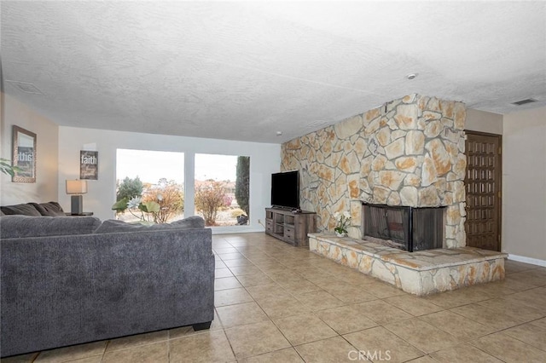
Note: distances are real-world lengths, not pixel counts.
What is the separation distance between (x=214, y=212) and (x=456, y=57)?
5.88 m

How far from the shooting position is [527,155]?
14.1 feet

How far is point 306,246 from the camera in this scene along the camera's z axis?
5.43 metres

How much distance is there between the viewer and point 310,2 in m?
1.75

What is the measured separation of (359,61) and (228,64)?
1.31 meters

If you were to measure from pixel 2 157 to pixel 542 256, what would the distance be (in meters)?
7.96

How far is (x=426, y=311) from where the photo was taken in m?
2.55

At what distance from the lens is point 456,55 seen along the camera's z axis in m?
2.47

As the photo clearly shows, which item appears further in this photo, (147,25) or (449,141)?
(449,141)

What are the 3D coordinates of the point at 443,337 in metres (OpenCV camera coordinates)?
(1.38, 1.27, 2.11)

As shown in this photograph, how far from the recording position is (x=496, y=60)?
255 centimetres

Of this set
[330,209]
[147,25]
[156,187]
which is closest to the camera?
[147,25]

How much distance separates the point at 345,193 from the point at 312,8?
352 centimetres

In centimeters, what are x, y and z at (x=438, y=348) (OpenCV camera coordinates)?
(124, 126, 195)

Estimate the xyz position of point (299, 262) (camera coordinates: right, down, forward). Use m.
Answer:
(0.44, 1.32, 4.22)

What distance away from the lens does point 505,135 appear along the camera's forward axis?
181 inches

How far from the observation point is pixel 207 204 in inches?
268

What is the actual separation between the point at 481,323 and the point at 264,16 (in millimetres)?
3173

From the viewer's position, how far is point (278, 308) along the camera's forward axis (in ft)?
8.50

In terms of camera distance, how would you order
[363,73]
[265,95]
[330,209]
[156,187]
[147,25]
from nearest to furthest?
[147,25] → [363,73] → [265,95] → [330,209] → [156,187]

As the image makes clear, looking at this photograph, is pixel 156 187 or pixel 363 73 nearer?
pixel 363 73

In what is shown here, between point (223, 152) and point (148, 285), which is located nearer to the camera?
point (148, 285)

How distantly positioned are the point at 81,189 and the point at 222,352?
4.73 metres
